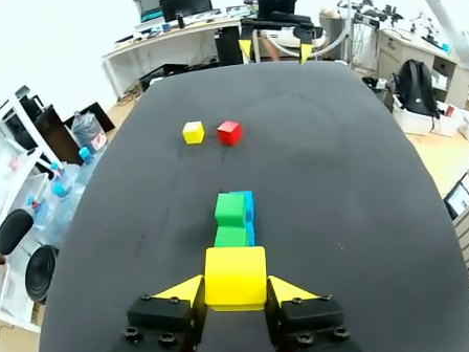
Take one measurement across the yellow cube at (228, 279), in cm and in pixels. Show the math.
Physical size ≈ 3.1 cm
Opposite edges: (204, 280), (266, 278)
Apparent size = √((266 − 204)² + (280 − 278)²) = 62 px
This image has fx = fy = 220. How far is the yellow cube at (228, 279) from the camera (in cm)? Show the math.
Depth = focal length × physical size ÷ apparent size = 220 × 3.1 ÷ 62 = 11.0 cm
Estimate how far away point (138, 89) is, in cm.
256.1
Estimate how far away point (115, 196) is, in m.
0.362
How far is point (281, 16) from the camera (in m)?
0.301
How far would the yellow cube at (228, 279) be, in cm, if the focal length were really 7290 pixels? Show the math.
Depth = focal length × physical size ÷ apparent size = 7290 × 3.1 ÷ 62 = 364.5 cm
